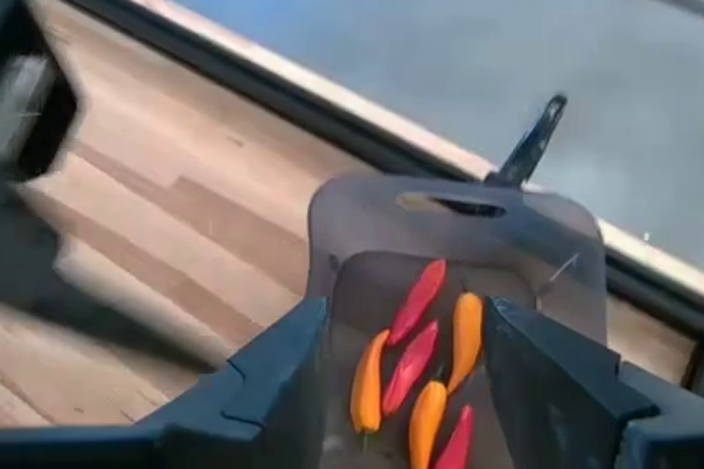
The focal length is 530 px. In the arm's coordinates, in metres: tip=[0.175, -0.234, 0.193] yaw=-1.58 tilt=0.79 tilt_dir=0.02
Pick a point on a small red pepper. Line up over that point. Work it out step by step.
Small red pepper: pixel (425, 290)
Where the gripper would land: (398, 409)
Gap right in the picture ≈ 0.016 m
Gap up in the picture ≈ 0.066 m
Picture right, in the arm's axes = (cos(yaw), sin(yaw)) = (cos(-1.58), sin(-1.58)) = (-0.009, -1.000)
Picture up, in the arm's axes = (-sin(yaw), cos(yaw)) = (1.000, -0.009)
Move = gap right · picture right + gap up · picture up = 0.016 · (-0.009, -1.000) + 0.066 · (1.000, -0.009) = (0.066, -0.017) m
Goal = tip + move = (0.175, -0.234) + (0.066, -0.017) = (0.241, -0.251) m
Distance to move = √(0.066² + (-0.017)²) = 0.068 m
Lined up to begin with (within 0.02 m)? 0.068 ≥ 0.02, so no
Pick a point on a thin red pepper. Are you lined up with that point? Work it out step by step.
Thin red pepper: pixel (449, 468)
Where the gripper would land: (398, 409)
Gap right in the picture ≈ 0.025 m
Gap up in the picture ≈ -0.028 m
Picture right, in the arm's axes = (cos(yaw), sin(yaw)) = (cos(-1.58), sin(-1.58)) = (-0.009, -1.000)
Picture up, in the arm's axes = (-sin(yaw), cos(yaw)) = (1.000, -0.009)
Move = gap right · picture right + gap up · picture up = 0.025 · (-0.009, -1.000) + (-0.028) · (1.000, -0.009) = (-0.028, -0.025) m
Goal = tip + move = (0.175, -0.234) + (-0.028, -0.025) = (0.147, -0.259) m
Distance to move = √((-0.028)² + (-0.025)²) = 0.038 m
Lined up (within 0.02 m)? 0.038 ≥ 0.02, so no
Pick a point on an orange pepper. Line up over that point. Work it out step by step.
Orange pepper: pixel (365, 410)
Where the gripper would land: (398, 409)
Gap right in the picture ≈ -0.017 m
Gap up in the picture ≈ 0.000 m
Picture right, in the arm's axes = (cos(yaw), sin(yaw)) = (cos(-1.58), sin(-1.58)) = (-0.009, -1.000)
Picture up, in the arm's axes = (-sin(yaw), cos(yaw)) = (1.000, -0.009)
Move = gap right · picture right + gap up · picture up = -0.017 · (-0.009, -1.000) + 0.000 · (1.000, -0.009) = (0.000, 0.017) m
Goal = tip + move = (0.175, -0.234) + (0.000, 0.017) = (0.175, -0.217) m
Distance to move = √(0.000² + 0.017²) = 0.017 m
Lined up to begin with (within 0.02 m)? 0.017 < 0.02, so yes
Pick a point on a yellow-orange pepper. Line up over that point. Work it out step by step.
Yellow-orange pepper: pixel (467, 305)
Where the gripper would land: (398, 409)
Gap right in the picture ≈ 0.040 m
Gap up in the picture ≈ 0.057 m
Picture right, in the arm's axes = (cos(yaw), sin(yaw)) = (cos(-1.58), sin(-1.58)) = (-0.009, -1.000)
Picture up, in the arm's axes = (-sin(yaw), cos(yaw)) = (1.000, -0.009)
Move = gap right · picture right + gap up · picture up = 0.040 · (-0.009, -1.000) + 0.057 · (1.000, -0.009) = (0.057, -0.041) m
Goal = tip + move = (0.175, -0.234) + (0.057, -0.041) = (0.232, -0.275) m
Distance to move = √(0.057² + (-0.041)²) = 0.070 m
Lined up to begin with (within 0.02 m)? 0.070 ≥ 0.02, so no
